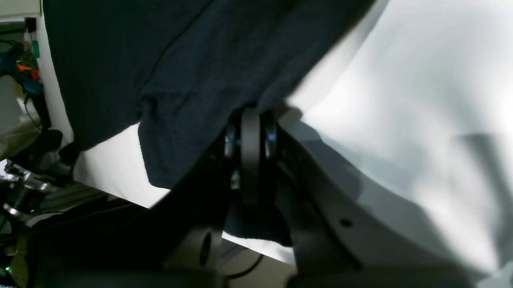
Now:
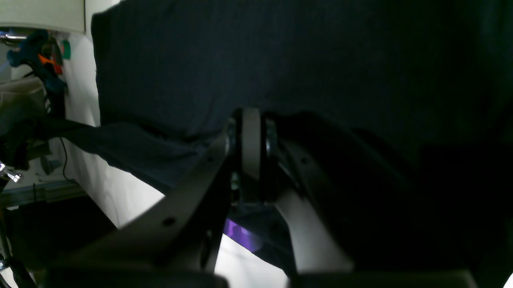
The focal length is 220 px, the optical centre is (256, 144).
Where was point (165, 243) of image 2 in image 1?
on the gripper
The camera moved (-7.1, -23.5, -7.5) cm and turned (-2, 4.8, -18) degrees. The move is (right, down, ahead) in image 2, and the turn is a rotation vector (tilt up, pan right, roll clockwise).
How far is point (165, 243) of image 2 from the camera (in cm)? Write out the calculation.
Same point in image 1: it moves with the camera, so can't triangulate
Depth ≈ 5.0 cm
